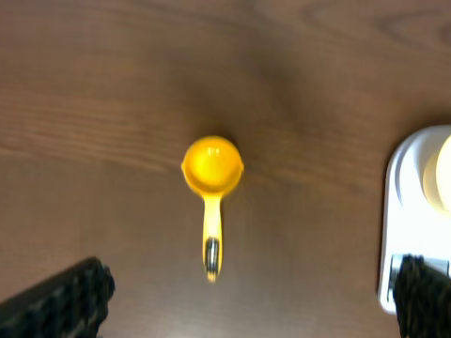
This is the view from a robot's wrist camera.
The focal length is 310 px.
To be in line with the yellow scoop at pixel (211, 202), the fingertips should slide 0.050 m to the left.
